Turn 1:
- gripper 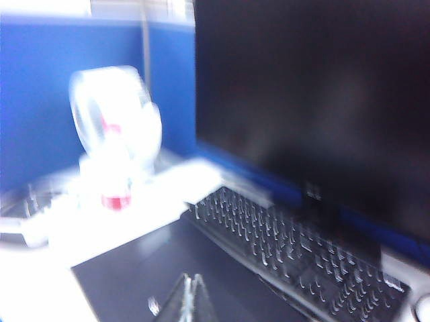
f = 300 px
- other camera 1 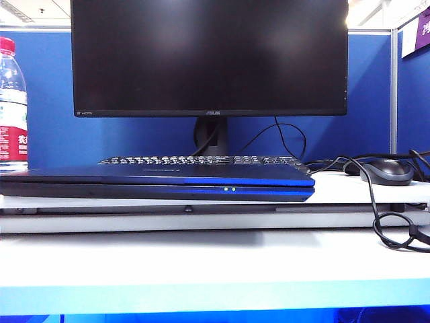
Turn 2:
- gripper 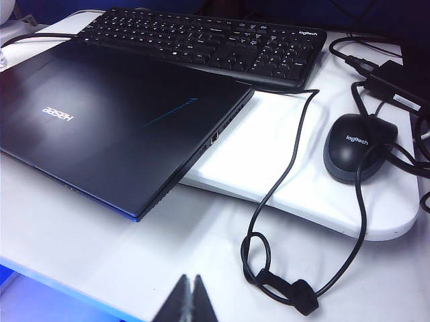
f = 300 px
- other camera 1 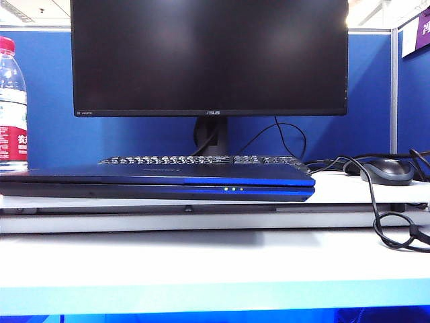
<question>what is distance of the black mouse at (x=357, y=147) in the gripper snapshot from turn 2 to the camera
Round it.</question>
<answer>approx. 29 centimetres</answer>
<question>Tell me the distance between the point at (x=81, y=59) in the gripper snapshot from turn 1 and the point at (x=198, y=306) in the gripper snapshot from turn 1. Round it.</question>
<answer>approx. 83 centimetres</answer>
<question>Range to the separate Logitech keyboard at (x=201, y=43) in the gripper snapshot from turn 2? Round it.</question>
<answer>approx. 50 centimetres</answer>
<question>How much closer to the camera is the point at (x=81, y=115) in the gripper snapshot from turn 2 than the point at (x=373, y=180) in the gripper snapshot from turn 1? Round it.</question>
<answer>12 centimetres</answer>
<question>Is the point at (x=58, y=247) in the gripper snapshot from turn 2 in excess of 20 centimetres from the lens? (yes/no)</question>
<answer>yes</answer>
